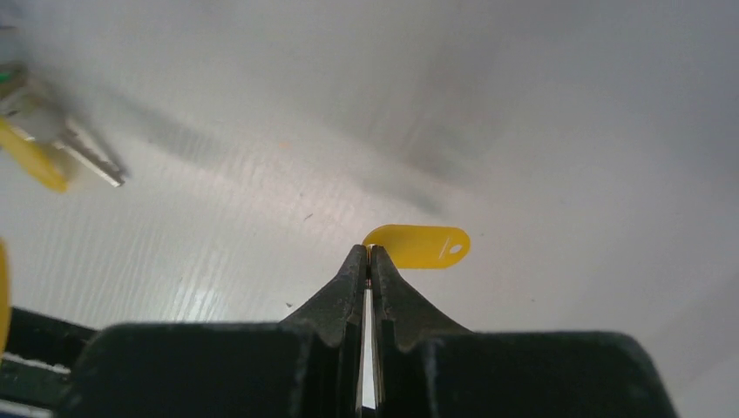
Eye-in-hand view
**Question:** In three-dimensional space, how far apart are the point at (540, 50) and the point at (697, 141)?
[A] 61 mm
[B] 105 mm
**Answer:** [B] 105 mm

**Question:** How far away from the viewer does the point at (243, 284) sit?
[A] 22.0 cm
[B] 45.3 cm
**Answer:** [A] 22.0 cm

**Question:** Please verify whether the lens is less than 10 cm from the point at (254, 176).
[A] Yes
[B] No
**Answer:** [B] No

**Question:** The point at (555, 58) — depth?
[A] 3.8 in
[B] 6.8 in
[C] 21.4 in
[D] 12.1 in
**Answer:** [B] 6.8 in

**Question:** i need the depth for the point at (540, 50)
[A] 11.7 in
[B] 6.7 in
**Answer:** [B] 6.7 in

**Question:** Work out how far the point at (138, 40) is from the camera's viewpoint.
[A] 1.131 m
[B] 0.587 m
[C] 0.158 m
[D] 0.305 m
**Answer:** [C] 0.158 m

